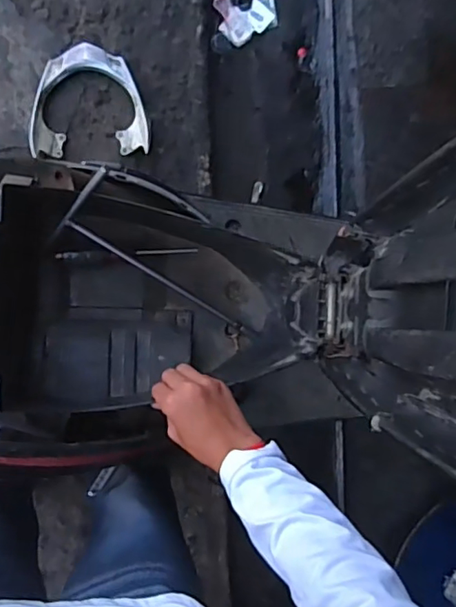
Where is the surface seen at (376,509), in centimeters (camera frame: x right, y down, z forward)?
(34.2, 48.7, 129.6)

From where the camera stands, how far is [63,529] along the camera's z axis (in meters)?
1.19

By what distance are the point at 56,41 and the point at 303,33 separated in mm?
567

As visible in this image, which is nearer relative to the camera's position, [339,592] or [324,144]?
[339,592]

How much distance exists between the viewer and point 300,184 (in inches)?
52.62

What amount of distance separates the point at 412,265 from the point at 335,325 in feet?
0.42

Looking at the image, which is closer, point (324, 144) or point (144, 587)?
point (144, 587)

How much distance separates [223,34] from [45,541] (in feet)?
4.12

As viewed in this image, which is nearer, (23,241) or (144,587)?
(144,587)

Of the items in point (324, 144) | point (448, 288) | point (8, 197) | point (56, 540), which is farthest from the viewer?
point (324, 144)

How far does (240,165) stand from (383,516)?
35.09 inches

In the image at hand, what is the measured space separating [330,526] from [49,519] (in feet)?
3.15

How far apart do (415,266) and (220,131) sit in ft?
3.06

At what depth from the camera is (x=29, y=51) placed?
3.998 ft

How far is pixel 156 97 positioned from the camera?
1281 millimetres

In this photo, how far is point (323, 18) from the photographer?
4.385 ft

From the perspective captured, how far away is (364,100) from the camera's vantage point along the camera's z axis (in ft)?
4.37

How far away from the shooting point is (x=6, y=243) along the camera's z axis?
0.59m

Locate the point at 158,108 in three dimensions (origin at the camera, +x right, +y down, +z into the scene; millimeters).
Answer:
(-165, -446, 1279)

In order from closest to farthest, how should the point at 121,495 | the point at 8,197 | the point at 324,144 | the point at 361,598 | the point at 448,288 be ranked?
the point at 361,598 < the point at 448,288 < the point at 8,197 < the point at 121,495 < the point at 324,144

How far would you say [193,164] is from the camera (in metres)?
1.28

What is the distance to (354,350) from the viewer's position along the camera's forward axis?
0.63m

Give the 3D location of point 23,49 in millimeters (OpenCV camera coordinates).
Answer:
(-463, -568, 1216)
